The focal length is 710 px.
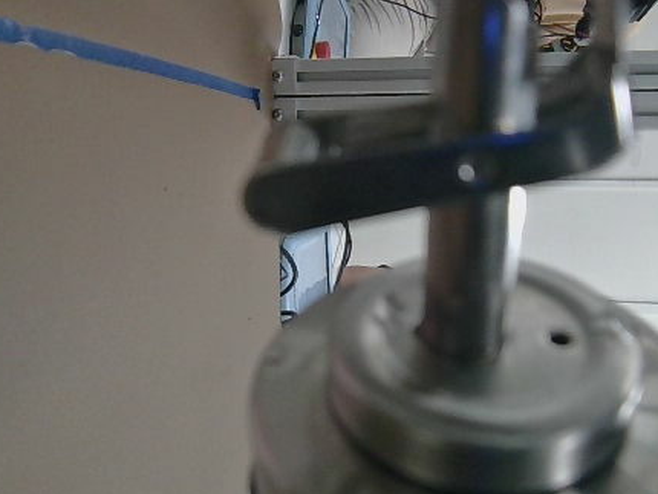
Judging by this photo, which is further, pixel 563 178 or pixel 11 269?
pixel 11 269

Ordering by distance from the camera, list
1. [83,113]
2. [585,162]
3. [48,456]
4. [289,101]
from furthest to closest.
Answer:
1. [289,101]
2. [83,113]
3. [48,456]
4. [585,162]

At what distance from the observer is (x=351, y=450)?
12.8 centimetres

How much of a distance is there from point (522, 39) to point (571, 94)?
0.043 feet

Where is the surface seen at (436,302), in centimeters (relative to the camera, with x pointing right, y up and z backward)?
(2.0, -1.0, -13.2)

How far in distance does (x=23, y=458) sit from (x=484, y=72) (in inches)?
11.62

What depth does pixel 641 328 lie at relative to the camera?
0.470 ft

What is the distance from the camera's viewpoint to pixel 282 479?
0.126 metres

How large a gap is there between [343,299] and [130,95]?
0.304 metres

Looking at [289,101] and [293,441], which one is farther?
[289,101]

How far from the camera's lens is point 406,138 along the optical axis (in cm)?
12.6

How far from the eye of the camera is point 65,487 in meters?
0.359

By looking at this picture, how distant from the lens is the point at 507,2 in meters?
0.116

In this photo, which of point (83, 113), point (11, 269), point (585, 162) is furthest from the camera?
point (83, 113)

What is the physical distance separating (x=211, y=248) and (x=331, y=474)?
410 millimetres

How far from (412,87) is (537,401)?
19.53 inches

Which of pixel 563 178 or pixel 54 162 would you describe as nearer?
pixel 563 178

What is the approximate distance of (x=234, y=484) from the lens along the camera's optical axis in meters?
0.574

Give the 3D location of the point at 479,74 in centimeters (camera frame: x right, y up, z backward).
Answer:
(2.5, 2.9, -11.8)

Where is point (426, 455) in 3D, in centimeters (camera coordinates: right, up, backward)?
(1.6, -3.5, -11.8)

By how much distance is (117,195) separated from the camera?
40.2 cm

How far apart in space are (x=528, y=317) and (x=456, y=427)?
0.034m

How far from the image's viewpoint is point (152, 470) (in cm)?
44.3
